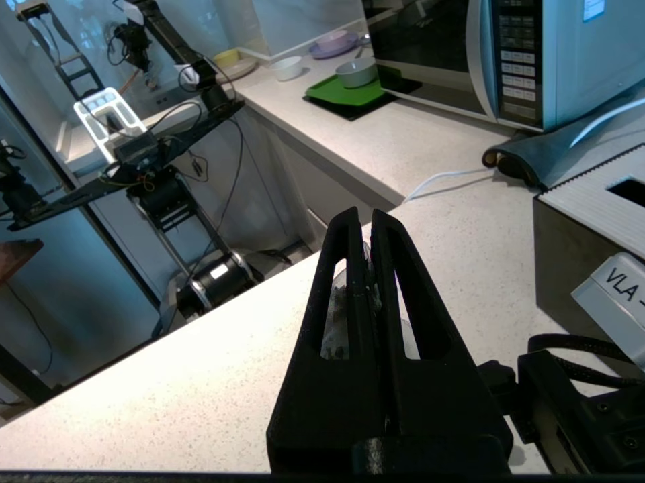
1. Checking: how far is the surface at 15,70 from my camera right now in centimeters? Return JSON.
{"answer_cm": 156}
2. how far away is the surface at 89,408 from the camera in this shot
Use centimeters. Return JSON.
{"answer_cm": 59}
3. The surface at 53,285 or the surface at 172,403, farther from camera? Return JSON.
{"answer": "surface at 53,285"}
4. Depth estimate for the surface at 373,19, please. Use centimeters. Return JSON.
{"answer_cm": 92}
